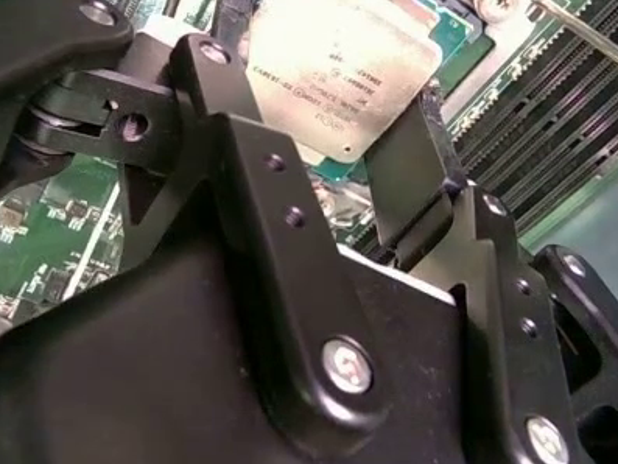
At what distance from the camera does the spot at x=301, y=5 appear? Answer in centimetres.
Approximately 13.0 cm
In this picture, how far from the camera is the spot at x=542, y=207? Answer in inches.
Approximately 7.1 in
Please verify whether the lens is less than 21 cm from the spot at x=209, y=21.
Yes
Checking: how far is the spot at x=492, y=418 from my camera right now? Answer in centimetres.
Approximately 7.8 cm
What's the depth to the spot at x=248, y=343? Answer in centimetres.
Approximately 7.3 cm
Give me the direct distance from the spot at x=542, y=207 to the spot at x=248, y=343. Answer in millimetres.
Approximately 132 mm
